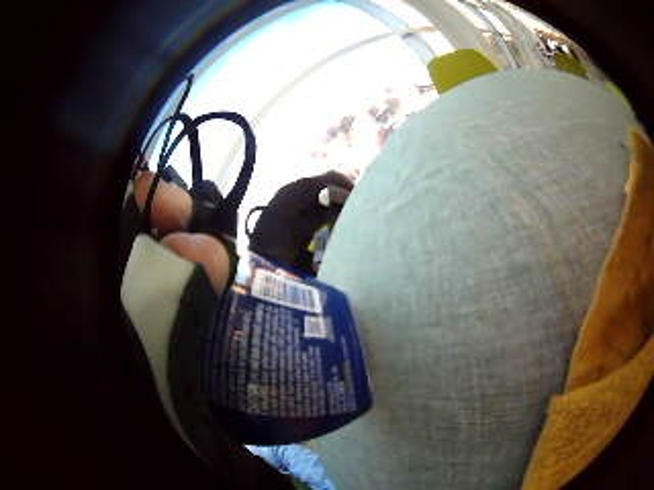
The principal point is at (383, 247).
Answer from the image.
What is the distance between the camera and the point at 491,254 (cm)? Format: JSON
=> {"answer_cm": 6.7}
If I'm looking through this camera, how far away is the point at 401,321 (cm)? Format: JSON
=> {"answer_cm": 8.8}
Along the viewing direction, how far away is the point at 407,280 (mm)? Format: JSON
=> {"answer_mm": 99}
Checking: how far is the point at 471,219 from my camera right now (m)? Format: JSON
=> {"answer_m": 0.083}
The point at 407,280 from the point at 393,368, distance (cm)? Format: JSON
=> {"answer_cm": 5.2}
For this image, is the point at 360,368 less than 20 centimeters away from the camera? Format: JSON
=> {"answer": true}
